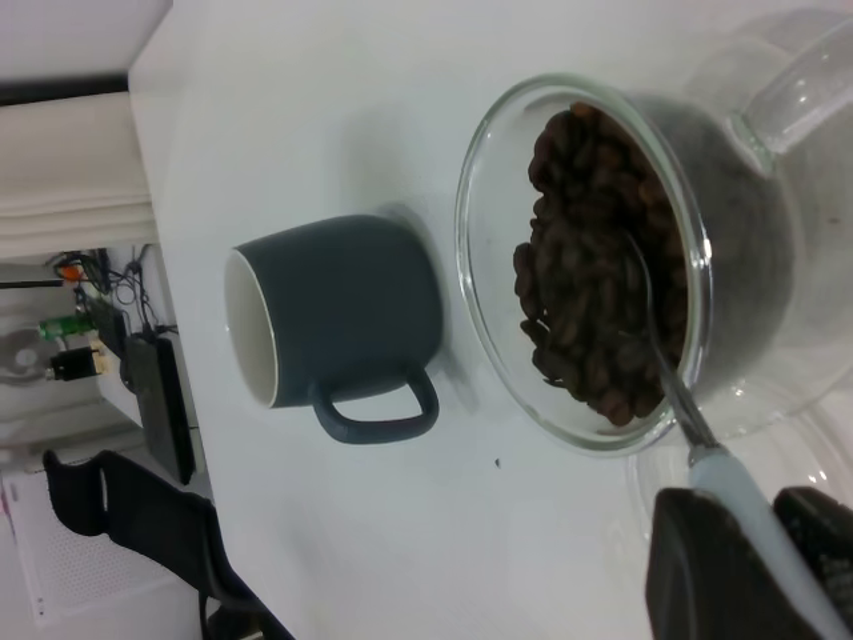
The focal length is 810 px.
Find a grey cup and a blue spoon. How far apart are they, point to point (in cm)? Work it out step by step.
Grey cup: pixel (339, 314), depth: about 36.2 cm
Blue spoon: pixel (675, 379), depth: about 16.6 cm
Offset across the image: about 8.9 cm
Depth offset = 36.2 - 16.6 = 19.6 cm
Distance = sqrt(offset across the image^2 + depth offset^2) = sqrt(8.9^2 + 19.6^2) = 21.5 cm
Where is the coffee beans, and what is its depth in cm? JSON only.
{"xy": [592, 268], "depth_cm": 18.3}
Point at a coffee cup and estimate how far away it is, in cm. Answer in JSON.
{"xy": [748, 240], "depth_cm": 16.2}
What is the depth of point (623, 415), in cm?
18.2
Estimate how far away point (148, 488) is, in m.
2.526
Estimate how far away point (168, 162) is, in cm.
80.8
